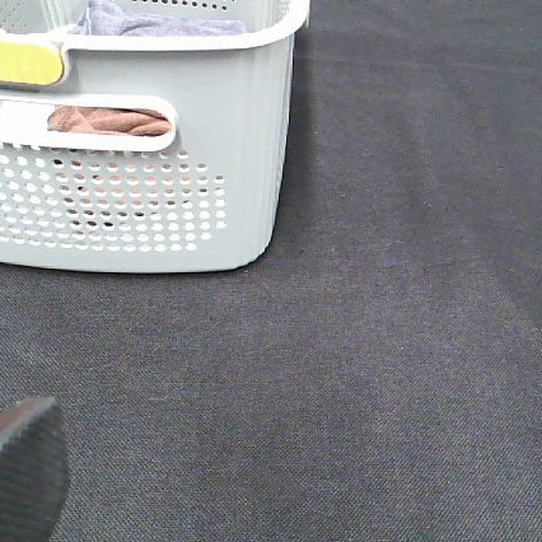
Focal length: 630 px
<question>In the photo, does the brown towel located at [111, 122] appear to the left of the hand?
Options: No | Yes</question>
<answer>Yes</answer>
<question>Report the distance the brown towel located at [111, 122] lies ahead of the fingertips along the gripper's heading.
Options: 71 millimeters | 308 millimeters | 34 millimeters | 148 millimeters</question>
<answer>308 millimeters</answer>
